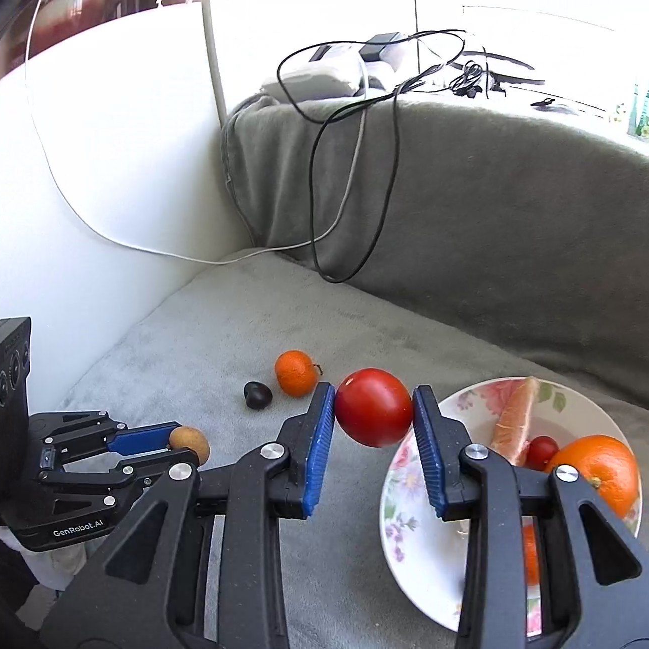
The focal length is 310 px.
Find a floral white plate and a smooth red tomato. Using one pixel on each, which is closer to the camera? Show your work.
Floral white plate: pixel (425, 548), depth ≈ 13.7 cm
Smooth red tomato: pixel (372, 402), depth ≈ 11.1 cm
Depths: 11.1 < 13.7
Closer: smooth red tomato
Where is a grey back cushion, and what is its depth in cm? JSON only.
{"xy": [583, 251], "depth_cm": 18.3}
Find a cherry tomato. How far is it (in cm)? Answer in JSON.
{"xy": [544, 447], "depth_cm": 16.7}
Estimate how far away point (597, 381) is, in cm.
22.8
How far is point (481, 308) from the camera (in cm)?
28.0
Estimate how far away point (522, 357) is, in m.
0.268
